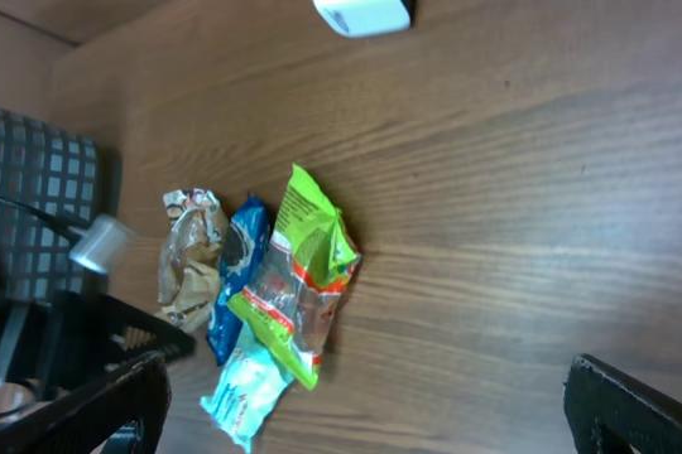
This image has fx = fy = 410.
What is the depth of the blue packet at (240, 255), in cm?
46.7
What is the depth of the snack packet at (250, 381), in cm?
44.2
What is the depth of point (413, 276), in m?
0.38
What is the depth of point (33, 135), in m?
0.57
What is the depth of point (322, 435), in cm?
41.6
